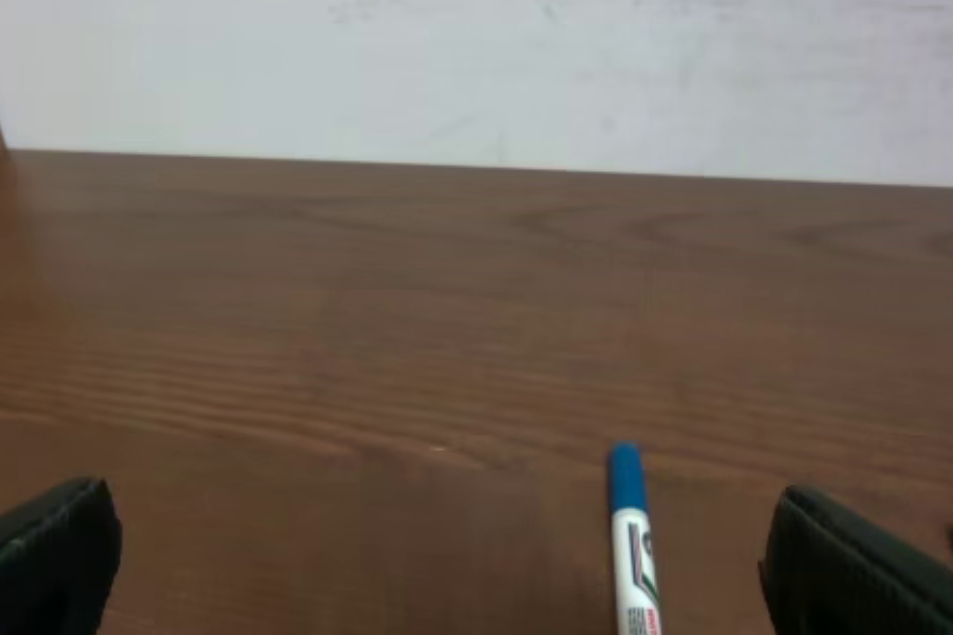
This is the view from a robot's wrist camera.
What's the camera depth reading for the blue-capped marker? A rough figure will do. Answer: 25 cm
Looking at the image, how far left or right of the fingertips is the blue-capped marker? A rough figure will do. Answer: Right by 7 cm
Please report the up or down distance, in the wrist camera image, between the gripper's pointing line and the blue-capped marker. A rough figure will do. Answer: Down by 14 cm
